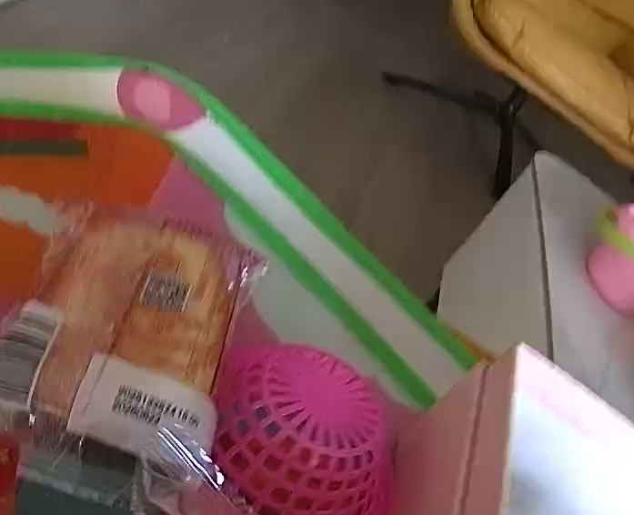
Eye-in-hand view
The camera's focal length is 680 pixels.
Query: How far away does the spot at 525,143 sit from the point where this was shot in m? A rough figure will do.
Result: ~2.06 meters.
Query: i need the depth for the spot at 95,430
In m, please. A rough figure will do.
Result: ~0.16 meters.
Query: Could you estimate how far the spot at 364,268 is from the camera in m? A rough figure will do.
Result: ~0.32 meters.
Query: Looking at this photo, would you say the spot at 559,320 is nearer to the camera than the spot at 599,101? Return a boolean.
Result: True
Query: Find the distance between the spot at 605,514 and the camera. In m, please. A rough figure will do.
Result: ~0.24 meters.
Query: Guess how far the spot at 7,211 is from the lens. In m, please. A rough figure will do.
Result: ~0.24 meters.
